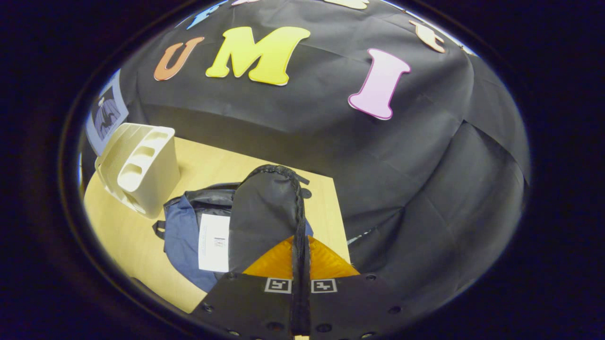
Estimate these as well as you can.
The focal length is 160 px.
**Question:** Under 70 cm from the camera, the schoolbag seen at (x=182, y=236)?
(1) No
(2) Yes
**Answer:** 2

**Question:** Estimate the camera's range to the white-covered book seen at (x=214, y=249).
(1) 31 cm
(2) 47 cm
**Answer:** 1

**Question:** If I'm looking through this camera, how far away is the point at (x=422, y=141)?
(1) 412 cm
(2) 48 cm
(3) 99 cm
(4) 202 cm
**Answer:** 2

**Question:** Which of the point at (x=246, y=172) and the point at (x=363, y=254) is the camera farther from?
(1) the point at (x=246, y=172)
(2) the point at (x=363, y=254)
**Answer:** 2

**Question:** From where the camera stands, is the point at (x=397, y=226) or the point at (x=379, y=124) closer?
(1) the point at (x=397, y=226)
(2) the point at (x=379, y=124)
**Answer:** 2

